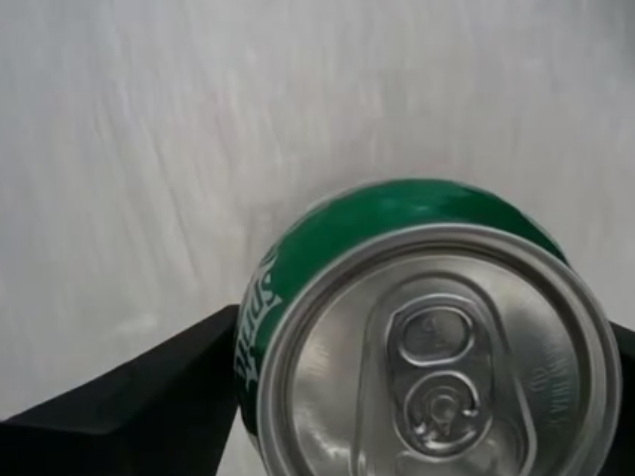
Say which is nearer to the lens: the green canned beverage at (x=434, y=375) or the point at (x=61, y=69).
The green canned beverage at (x=434, y=375) is nearer.
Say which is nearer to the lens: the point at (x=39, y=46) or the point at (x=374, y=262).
The point at (x=374, y=262) is nearer.
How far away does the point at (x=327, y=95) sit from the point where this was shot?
0.189 m from the camera.
